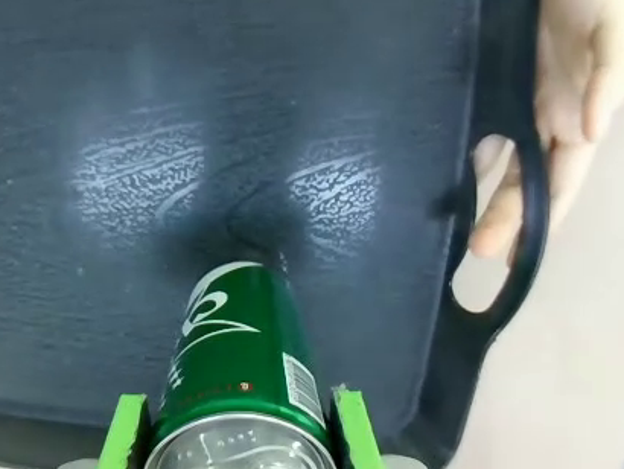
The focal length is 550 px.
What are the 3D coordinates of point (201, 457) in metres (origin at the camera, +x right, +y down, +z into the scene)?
(-0.023, 0.048, 0.112)

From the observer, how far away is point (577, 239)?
50.6 centimetres

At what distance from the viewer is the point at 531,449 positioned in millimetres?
576

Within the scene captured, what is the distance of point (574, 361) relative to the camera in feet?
1.798

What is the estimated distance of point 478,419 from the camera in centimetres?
55.0

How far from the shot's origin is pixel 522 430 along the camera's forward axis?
0.564 metres

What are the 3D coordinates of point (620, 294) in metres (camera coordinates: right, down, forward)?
(0.334, 0.062, 0.533)

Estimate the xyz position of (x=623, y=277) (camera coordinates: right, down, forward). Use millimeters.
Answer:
(334, 44, 528)

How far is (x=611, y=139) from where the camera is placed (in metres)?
0.482

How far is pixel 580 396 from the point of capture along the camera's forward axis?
1.853 ft

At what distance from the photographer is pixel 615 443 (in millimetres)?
599

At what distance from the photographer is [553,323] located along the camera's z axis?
52.9 centimetres
